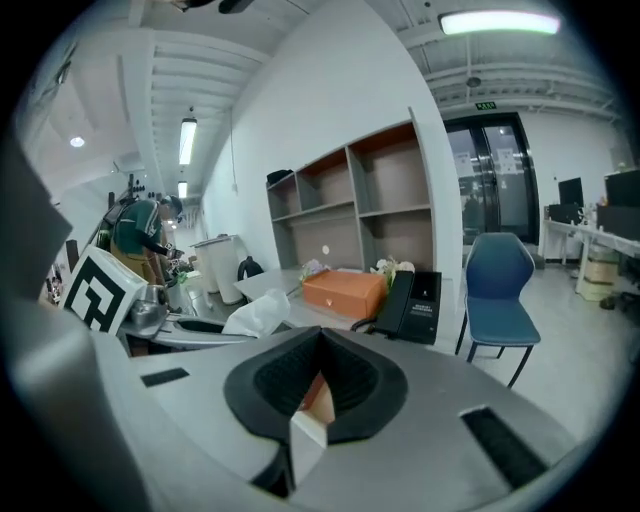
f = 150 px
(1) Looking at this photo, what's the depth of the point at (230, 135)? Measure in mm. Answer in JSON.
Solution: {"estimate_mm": 1516}
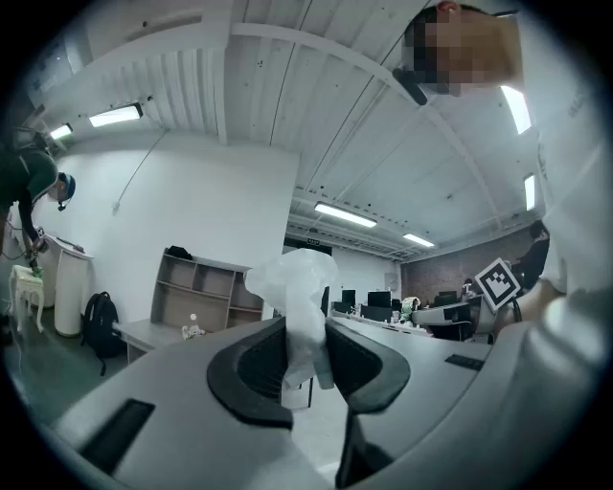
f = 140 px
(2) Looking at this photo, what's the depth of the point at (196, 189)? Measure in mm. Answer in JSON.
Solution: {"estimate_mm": 1184}
